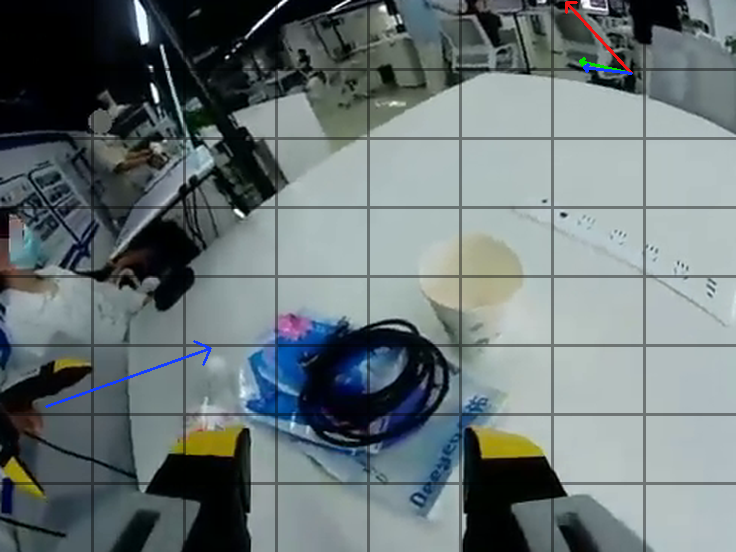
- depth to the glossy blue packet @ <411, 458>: 19.4 cm.
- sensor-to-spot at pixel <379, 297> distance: 32.7 cm.
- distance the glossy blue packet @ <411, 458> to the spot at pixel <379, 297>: 17.1 cm.
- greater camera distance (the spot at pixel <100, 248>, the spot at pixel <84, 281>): The spot at pixel <100, 248>.
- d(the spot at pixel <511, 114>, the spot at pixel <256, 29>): 536.2 cm.
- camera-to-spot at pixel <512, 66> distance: 222.2 cm.
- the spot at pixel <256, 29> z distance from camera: 374.7 cm.
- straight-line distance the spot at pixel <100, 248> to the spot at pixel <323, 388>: 418.3 cm.
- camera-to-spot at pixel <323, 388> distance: 23.6 cm.
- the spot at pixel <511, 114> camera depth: 53.4 cm.
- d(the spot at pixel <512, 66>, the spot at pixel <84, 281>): 335.5 cm.
